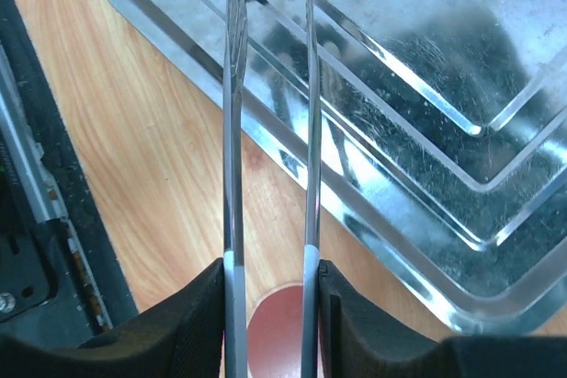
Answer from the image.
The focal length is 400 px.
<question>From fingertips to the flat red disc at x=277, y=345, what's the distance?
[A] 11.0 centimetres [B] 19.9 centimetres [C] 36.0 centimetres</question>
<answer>[A] 11.0 centimetres</answer>
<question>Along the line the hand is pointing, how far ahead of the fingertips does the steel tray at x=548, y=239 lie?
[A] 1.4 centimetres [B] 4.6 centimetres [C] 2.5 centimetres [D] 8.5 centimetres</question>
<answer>[B] 4.6 centimetres</answer>
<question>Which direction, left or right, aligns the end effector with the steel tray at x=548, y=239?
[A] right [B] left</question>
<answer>[A] right</answer>
